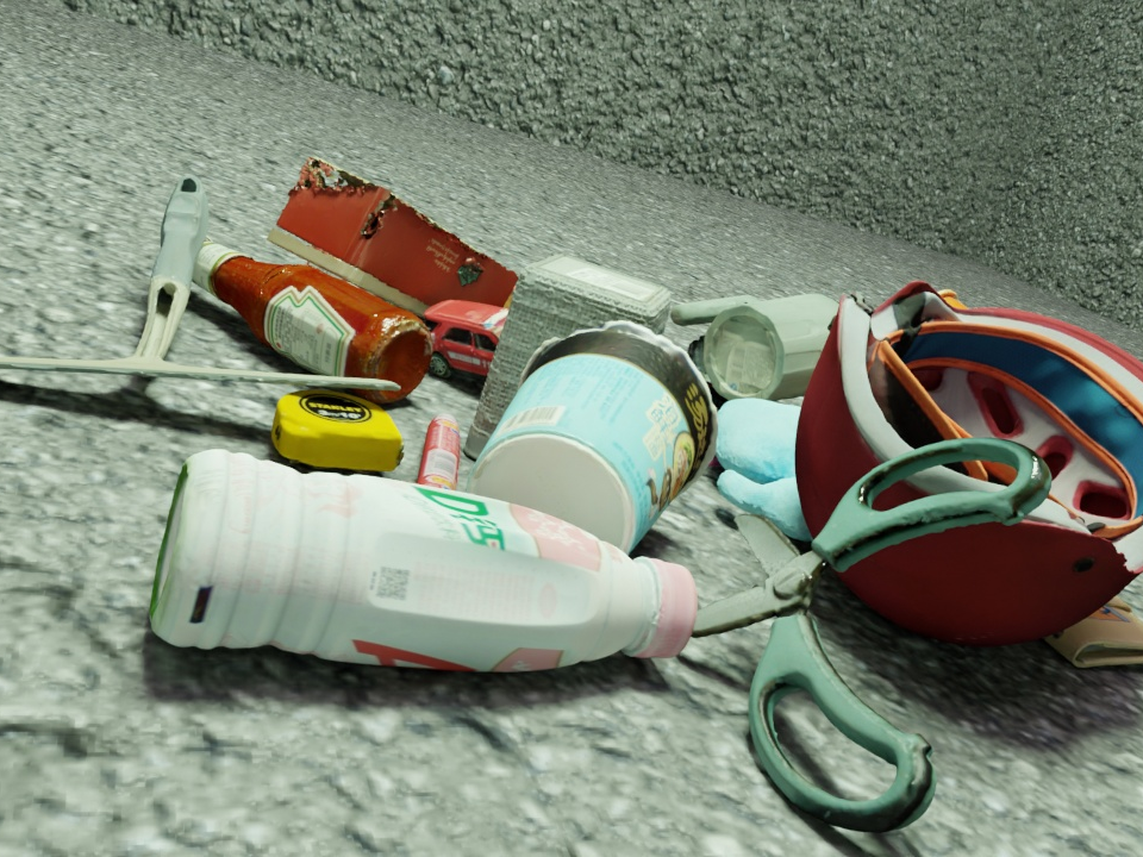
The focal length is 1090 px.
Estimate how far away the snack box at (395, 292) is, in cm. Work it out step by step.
Edge pixels: (280, 246), (512, 288)
Actual size parallel to the image plane ≈ 19.5 cm
Apparent size = √((512 - 280)² + (288 - 246)²) = 236 px
Depth = focal length · actual size / apparent size = 1090 · 19.5 / 236 = 90.1 cm
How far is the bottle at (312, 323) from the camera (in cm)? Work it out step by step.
Edge pixels: (194, 261), (425, 373)
Actual size parallel to the image plane ≈ 16.0 cm
Apparent size = √((425 - 194)² + (373 - 261)²) = 257 px
Depth = focal length · actual size / apparent size = 1090 · 16.0 / 257 = 67.9 cm
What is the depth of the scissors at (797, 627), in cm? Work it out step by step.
Edge pixels: (983, 438), (834, 826)
Actual size parallel to the image plane ≈ 16.6 cm
Apparent size = √((983 - 834)² + (826 - 438)²) = 416 px
Depth = focal length · actual size / apparent size = 1090 · 16.6 / 416 = 43.5 cm
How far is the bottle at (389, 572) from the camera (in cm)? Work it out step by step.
Edge pixels: (161, 541), (692, 631)
Actual size parallel to the image plane ≈ 20.3 cm
Apparent size = √((692 - 161)² + (631 - 541)²) = 539 px
Depth = focal length · actual size / apparent size = 1090 · 20.3 / 539 = 41.1 cm
